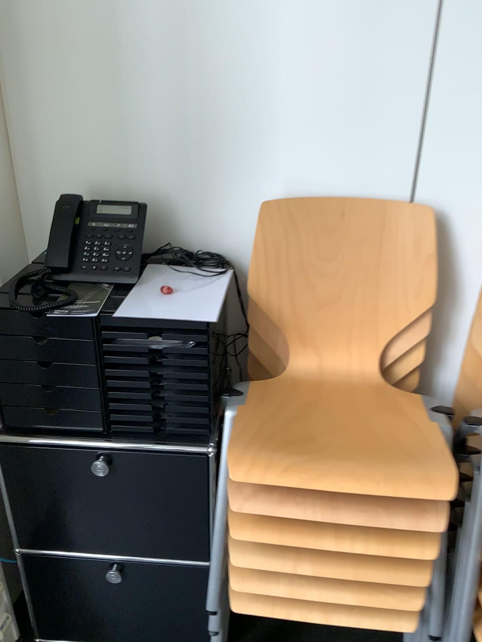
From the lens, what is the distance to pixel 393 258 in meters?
1.31

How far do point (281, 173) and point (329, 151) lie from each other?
12cm

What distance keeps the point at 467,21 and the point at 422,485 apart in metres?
0.93

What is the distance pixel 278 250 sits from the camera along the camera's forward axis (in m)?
1.34

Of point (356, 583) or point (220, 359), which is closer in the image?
point (356, 583)

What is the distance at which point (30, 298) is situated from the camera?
119 centimetres

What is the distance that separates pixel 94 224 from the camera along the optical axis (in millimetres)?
1370

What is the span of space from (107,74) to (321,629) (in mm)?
1617

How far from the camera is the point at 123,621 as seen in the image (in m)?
1.53

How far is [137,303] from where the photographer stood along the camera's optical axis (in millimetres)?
1190

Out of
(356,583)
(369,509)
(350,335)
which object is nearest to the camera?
(369,509)

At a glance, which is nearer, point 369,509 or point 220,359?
point 369,509

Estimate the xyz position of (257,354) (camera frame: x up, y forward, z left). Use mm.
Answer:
(-85, 1445, -42)

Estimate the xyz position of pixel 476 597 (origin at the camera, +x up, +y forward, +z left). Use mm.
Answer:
(-584, 1198, -497)

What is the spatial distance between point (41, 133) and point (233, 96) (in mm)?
497

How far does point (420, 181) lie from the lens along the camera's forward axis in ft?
4.30

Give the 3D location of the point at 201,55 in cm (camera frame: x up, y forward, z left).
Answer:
(60, 128, 9)

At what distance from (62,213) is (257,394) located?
2.31 ft

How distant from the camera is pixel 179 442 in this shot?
1289mm

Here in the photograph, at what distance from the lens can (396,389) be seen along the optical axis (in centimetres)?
136

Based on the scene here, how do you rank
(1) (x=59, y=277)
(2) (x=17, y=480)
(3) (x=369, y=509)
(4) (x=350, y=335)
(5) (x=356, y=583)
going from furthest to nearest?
(2) (x=17, y=480) > (4) (x=350, y=335) > (1) (x=59, y=277) > (5) (x=356, y=583) > (3) (x=369, y=509)

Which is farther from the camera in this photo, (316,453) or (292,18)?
(292,18)

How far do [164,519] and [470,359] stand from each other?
32.4 inches
